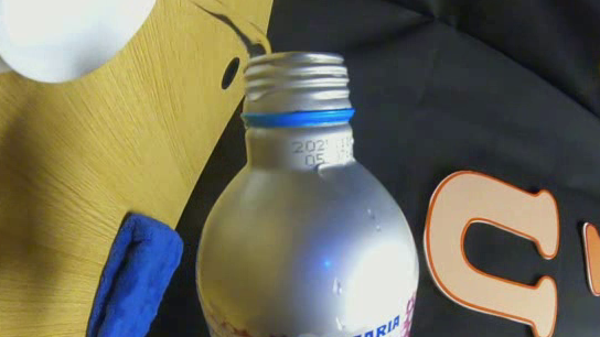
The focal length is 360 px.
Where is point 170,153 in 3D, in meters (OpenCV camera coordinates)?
(-0.165, -0.026, 0.435)

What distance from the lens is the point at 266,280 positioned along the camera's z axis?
0.070 meters

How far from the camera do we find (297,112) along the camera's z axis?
0.079 metres

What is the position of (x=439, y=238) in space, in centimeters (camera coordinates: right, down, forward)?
(23.0, 12.5, 54.0)

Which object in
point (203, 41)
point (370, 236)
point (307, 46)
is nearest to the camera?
point (370, 236)

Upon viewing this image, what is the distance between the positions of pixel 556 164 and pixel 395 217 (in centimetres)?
85.7

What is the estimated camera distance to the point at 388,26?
821 mm

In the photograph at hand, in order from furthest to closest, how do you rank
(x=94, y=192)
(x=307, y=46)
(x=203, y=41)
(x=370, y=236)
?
1. (x=307, y=46)
2. (x=203, y=41)
3. (x=94, y=192)
4. (x=370, y=236)

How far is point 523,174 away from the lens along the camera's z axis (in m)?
0.657

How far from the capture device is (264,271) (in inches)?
2.79

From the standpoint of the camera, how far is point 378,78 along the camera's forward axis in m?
0.741

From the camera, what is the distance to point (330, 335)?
6.8 centimetres

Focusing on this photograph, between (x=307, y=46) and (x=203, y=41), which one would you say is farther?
(x=307, y=46)

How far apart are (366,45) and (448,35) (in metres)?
0.240

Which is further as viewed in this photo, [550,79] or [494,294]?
[550,79]

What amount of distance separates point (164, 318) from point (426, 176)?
51.7 cm

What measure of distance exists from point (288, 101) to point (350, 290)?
0.049m

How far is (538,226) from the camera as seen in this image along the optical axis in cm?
58.1

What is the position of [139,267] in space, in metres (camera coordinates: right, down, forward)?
(-0.178, 0.116, 0.346)

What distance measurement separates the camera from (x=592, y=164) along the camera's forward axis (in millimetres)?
738

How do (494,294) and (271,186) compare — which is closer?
(271,186)

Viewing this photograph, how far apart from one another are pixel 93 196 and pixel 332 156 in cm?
27.5

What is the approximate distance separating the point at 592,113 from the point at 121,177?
1.272 meters
